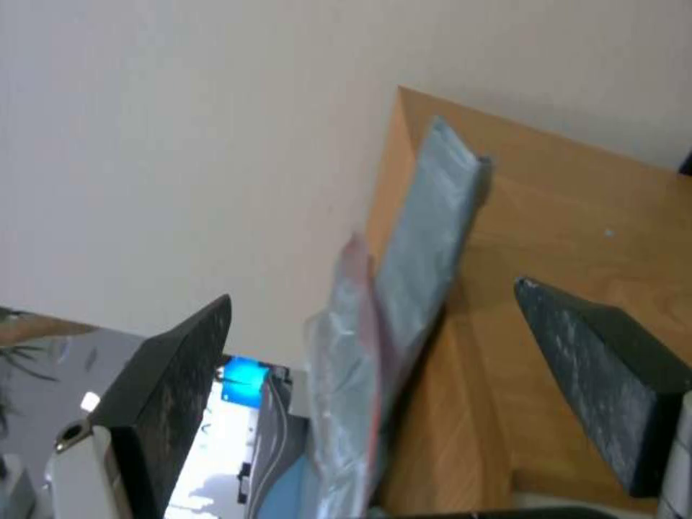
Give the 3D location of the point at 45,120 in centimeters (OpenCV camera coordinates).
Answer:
(-38.4, -13.3, 44.2)

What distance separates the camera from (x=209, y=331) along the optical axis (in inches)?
4.20

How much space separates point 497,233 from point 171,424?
0.222 metres

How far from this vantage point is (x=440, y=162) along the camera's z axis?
0.523ft

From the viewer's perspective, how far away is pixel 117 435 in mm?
69

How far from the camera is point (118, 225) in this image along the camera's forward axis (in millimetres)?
513

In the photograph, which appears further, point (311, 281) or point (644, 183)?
point (311, 281)

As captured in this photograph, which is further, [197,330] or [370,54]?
[370,54]

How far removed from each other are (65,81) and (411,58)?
1.362 ft

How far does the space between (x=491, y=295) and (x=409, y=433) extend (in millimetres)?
76

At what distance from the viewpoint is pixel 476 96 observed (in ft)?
1.379

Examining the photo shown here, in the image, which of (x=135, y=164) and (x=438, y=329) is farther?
(x=135, y=164)

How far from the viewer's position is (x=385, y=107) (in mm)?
428

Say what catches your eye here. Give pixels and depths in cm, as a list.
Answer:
- strip [419, 238]: 17.5 cm

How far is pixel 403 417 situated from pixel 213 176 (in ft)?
1.218

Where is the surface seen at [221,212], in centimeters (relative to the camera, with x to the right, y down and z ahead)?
(-17.9, -5.1, 50.0)

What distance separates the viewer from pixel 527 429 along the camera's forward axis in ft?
0.480

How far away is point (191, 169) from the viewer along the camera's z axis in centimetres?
47.2
